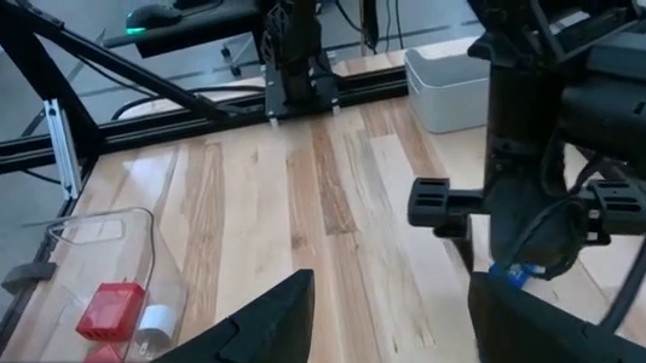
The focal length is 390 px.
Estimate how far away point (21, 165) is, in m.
0.665
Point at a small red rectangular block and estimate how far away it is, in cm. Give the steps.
Pixel: (107, 322)
Endpoints: (100, 340), (120, 284)
Apparent size = sqrt((120 - 100)**2 + (340 - 284)**2) = 59 px
Physical size ~ 6.0 cm
Depth = focal length * physical size / apparent size = 390 * 6.0 / 59 = 39.7 cm
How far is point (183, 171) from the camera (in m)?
0.608
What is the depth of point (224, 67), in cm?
288.3
